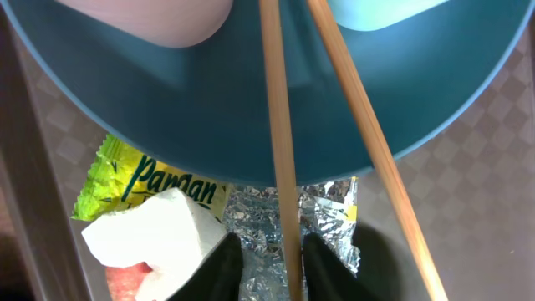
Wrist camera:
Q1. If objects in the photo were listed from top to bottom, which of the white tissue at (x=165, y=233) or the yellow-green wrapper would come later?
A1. the white tissue

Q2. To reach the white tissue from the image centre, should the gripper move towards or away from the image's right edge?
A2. away from

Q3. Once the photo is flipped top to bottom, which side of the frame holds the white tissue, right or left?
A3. left

